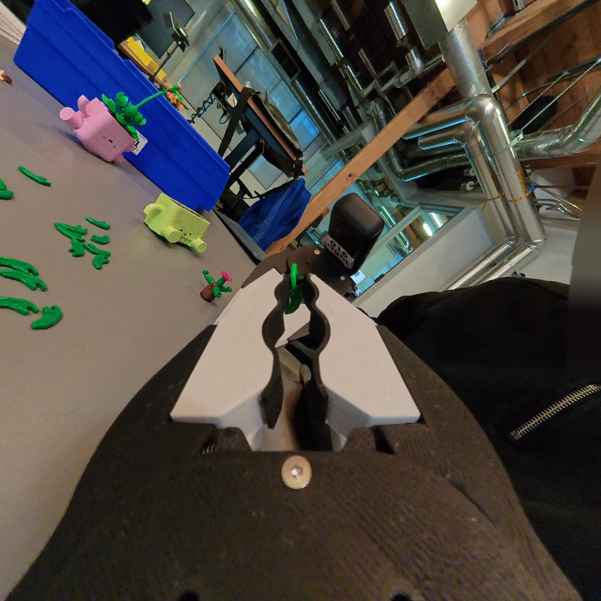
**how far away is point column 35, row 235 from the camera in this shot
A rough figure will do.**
7 inches

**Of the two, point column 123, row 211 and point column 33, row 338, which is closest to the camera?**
Point column 33, row 338

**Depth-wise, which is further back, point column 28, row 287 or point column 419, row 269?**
Point column 419, row 269

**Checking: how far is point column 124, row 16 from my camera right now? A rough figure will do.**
61 inches

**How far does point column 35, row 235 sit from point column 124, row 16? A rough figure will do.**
93 inches

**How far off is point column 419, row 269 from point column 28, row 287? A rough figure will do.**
135 inches

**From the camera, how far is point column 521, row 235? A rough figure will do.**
106 inches

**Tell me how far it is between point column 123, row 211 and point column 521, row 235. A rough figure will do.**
141 inches

